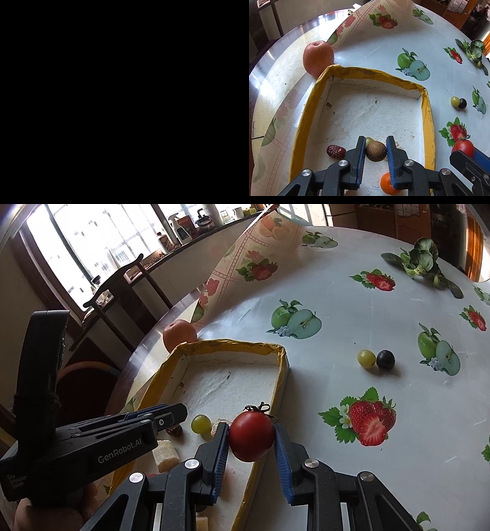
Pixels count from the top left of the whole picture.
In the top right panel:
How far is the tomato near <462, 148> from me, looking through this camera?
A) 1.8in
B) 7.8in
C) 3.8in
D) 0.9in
C)
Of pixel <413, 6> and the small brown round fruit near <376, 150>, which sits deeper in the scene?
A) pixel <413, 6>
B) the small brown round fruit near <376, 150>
A)
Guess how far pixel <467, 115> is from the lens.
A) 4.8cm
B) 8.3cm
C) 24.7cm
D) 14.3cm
C)
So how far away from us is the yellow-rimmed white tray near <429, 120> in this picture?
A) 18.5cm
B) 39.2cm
A)
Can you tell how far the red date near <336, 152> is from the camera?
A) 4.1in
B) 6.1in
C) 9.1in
B)
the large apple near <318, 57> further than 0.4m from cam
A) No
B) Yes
A)
